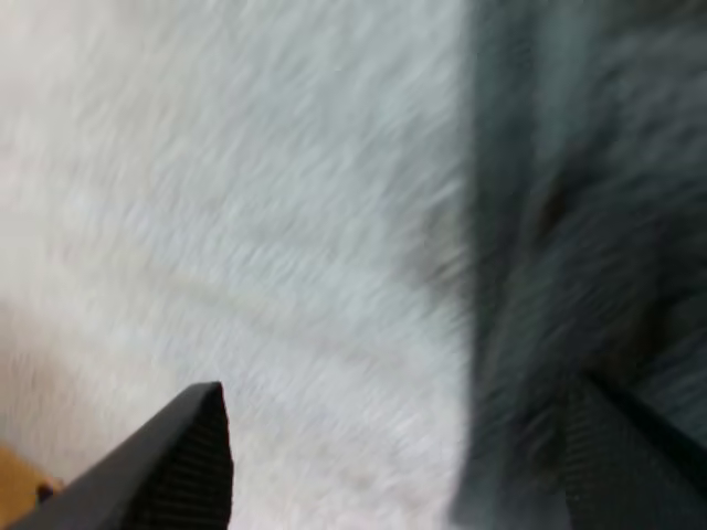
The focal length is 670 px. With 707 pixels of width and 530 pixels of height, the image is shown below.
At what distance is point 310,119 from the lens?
0.187m

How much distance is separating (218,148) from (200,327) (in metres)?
0.070

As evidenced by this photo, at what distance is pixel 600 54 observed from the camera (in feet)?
0.444

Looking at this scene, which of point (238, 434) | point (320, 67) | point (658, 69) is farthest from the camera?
point (238, 434)

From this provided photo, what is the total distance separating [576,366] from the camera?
160mm

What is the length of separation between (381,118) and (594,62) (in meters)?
0.056

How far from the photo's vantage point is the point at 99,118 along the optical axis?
244 millimetres

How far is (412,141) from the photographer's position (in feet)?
0.556

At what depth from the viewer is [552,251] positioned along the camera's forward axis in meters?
0.154

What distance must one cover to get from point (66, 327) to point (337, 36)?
7.96 inches

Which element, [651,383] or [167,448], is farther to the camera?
[651,383]

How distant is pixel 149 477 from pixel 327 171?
0.401ft

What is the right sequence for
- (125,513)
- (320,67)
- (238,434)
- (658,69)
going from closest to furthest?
(125,513), (658,69), (320,67), (238,434)

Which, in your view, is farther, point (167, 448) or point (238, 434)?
point (238, 434)

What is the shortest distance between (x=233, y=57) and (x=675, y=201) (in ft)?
0.416

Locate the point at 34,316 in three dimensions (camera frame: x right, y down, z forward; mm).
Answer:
(-154, 19, 320)

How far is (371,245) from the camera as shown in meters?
0.187

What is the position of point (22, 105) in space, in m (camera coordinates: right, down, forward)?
(-0.135, -0.068, 0.271)

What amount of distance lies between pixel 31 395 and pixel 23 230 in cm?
9.6

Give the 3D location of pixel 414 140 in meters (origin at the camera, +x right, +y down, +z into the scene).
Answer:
(0.013, -0.034, 0.169)

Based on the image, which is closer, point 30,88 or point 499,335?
point 499,335

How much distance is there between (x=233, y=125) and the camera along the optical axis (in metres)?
0.205

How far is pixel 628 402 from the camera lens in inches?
4.00
